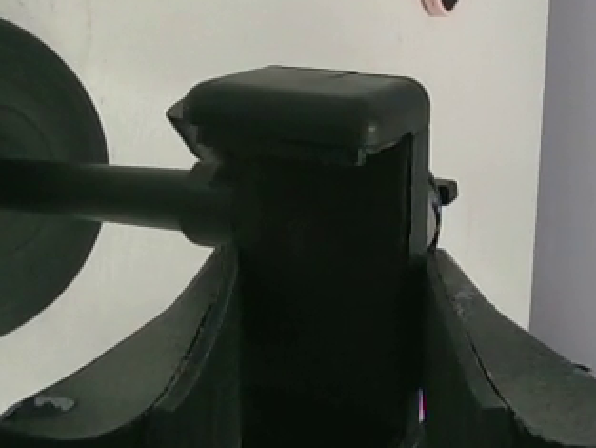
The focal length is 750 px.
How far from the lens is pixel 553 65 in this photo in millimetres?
699

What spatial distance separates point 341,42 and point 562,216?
14.77 inches

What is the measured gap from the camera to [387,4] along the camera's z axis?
0.454 metres

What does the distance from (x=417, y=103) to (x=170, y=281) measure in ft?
0.763

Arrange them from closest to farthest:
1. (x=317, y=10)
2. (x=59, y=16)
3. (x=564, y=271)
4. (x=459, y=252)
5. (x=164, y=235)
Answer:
(x=59, y=16), (x=164, y=235), (x=317, y=10), (x=459, y=252), (x=564, y=271)

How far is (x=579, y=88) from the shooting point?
2.249 feet

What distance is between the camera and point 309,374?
135mm

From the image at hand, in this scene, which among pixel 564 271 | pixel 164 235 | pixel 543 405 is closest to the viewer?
pixel 543 405

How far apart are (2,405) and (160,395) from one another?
229 mm

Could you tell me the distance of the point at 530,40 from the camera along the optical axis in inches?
24.64

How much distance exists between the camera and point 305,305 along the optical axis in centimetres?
13.2

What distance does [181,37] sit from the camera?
331 millimetres

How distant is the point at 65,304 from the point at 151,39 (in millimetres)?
115

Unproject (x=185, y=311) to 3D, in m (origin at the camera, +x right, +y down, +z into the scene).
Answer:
(-0.016, 0.012, 0.109)

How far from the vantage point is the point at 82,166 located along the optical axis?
0.215 m

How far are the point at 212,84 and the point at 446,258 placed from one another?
2.03 inches

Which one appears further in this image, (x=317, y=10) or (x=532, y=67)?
(x=532, y=67)

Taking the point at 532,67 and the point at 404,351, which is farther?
the point at 532,67

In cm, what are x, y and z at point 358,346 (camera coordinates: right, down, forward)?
(1.1, 2.1, 13.0)

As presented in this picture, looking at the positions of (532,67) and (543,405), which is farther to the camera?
(532,67)

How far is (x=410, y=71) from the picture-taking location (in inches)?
18.94

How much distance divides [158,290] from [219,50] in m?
0.114

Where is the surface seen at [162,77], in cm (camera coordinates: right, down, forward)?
(-5.8, -6.4, 32.6)
